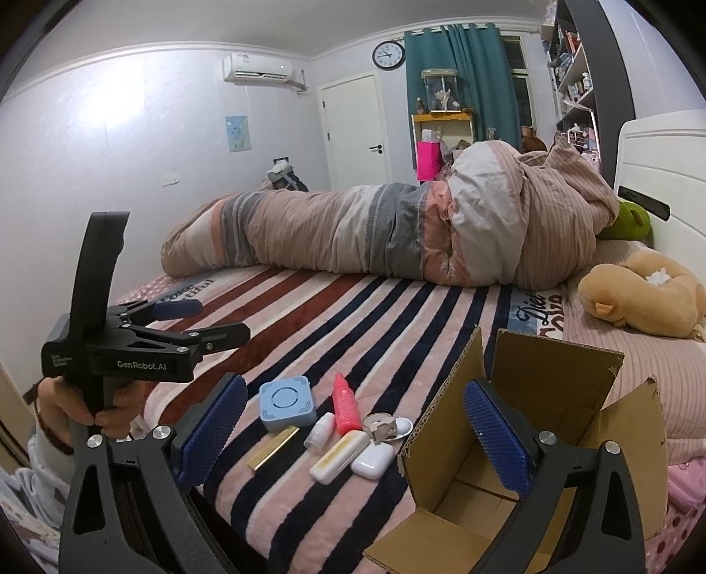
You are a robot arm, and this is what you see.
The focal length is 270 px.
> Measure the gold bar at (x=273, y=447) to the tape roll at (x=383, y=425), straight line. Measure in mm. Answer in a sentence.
The distance is about 152 mm.
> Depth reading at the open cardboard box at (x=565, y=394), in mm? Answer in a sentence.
I'd say 192 mm.
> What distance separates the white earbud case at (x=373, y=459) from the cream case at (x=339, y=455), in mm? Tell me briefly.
Just about 41 mm.
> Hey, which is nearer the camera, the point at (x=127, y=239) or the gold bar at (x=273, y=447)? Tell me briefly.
Looks like the gold bar at (x=273, y=447).
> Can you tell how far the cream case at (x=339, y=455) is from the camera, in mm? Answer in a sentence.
It's about 286 mm away.
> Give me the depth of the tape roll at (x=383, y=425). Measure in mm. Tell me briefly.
Somewhere near 316 mm.
